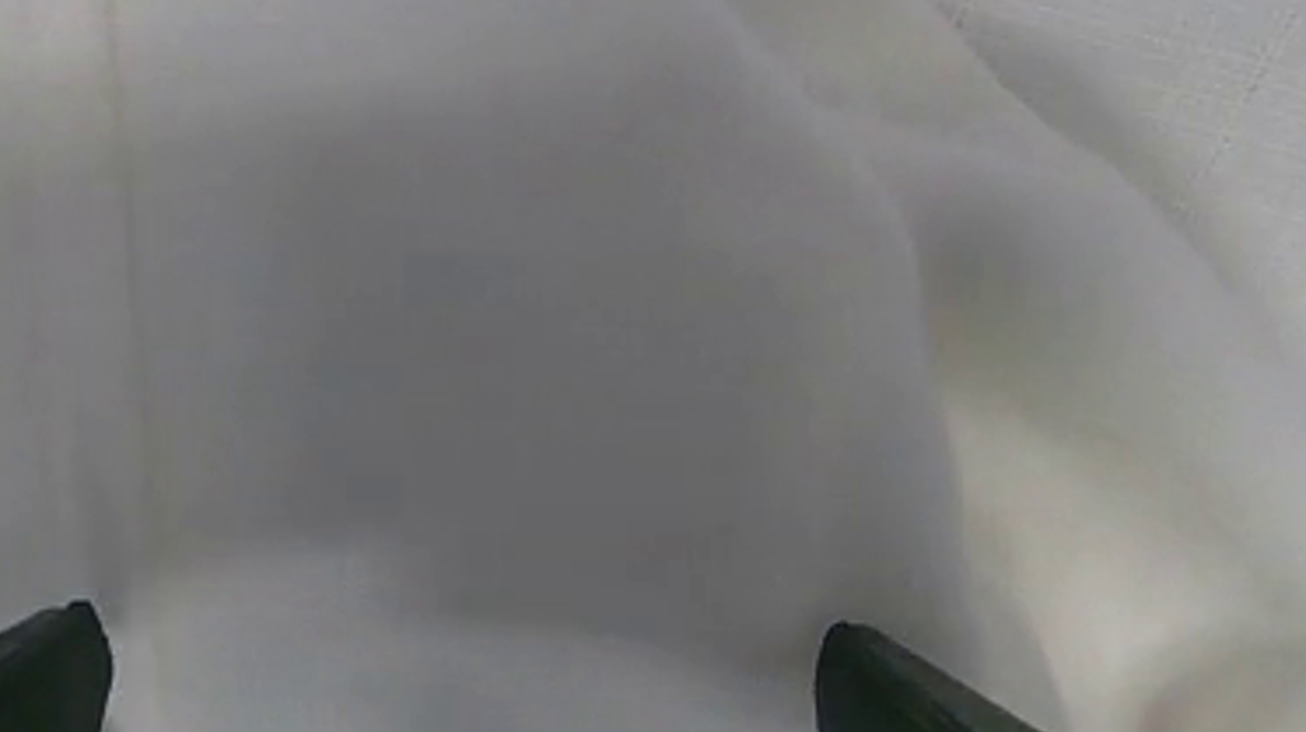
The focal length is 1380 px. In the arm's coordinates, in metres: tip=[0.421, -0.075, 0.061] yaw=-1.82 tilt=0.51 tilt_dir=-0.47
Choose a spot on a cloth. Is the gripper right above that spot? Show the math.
Cloth: at (502, 180)
Going straight down, the gripper lands at: (449, 606)
Error right in the picture ≈ 0.005 m
Error up in the picture ≈ 0.049 m
Picture right, in the arm's axes = (cos(yaw), sin(yaw)) = (cos(-1.82), sin(-1.82)) = (-0.247, -0.969)
Picture up, in the arm's axes = (-sin(yaw), cos(yaw)) = (0.969, -0.247)
Move = error right * picture right + error up * picture up = 0.005 * (-0.247, -0.969) + 0.049 * (0.969, -0.247) = (0.046, -0.017) m
Goal = tip + move = (0.421, -0.075) + (0.046, -0.017) = (0.467, -0.092) m
Distance to move = sqrt(0.046^2 + (-0.017)^2) = 0.049 m
Lined up (within 0.02 m)? 0.049 >= 0.02, so no
